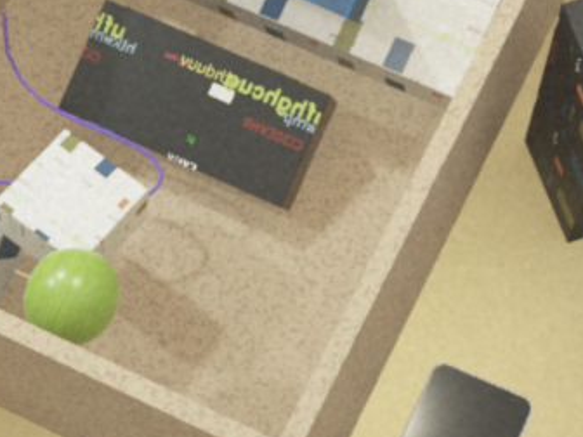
Could you estimate how far the surface at (214, 224) is from the camera?
A) 86.9 inches
B) 45.4 inches
C) 318.1 inches
D) 166.3 inches
-> B
Depth of the surface at (106, 380) from the viewer?
A) 18.6 inches
B) 34.7 inches
C) 64.7 inches
-> B
Report the depth value at the surface at (153, 101).
A) 76.6 inches
B) 130.9 inches
C) 44.9 inches
-> C
How far away from the viewer does the surface at (129, 354) sit?
A) 27.4 inches
B) 43.9 inches
-> B
Does the surface at (217, 349) lie beyond 100 inches of the camera?
A) Yes
B) No
-> B
Depth to the surface at (280, 91), please.
A) 44.3 inches
B) 10.1 inches
C) 21.2 inches
-> A
